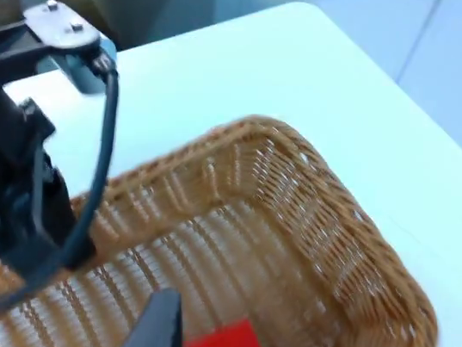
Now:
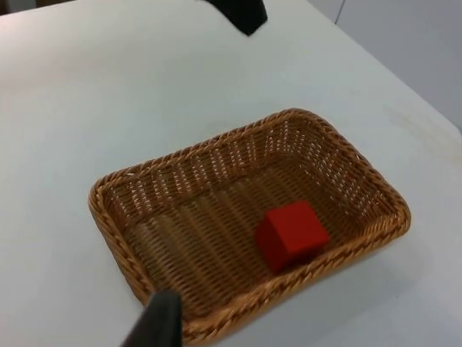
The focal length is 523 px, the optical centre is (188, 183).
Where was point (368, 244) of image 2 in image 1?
out of view
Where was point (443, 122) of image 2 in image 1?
out of view
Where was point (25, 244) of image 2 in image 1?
out of view
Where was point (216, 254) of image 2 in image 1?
out of view
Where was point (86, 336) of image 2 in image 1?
out of view
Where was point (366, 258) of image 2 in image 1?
out of view
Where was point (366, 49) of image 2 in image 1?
[434, 117]
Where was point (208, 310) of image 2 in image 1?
out of view
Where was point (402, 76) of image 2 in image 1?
out of view
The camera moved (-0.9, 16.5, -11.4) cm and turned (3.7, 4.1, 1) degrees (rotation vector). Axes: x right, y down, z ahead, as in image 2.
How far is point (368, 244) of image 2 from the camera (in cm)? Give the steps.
In image 1: out of view, so can't triangulate
Depth ≈ 51.1 cm
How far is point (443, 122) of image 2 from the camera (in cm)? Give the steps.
In image 1: out of view, so can't triangulate
Depth ≈ 74.0 cm
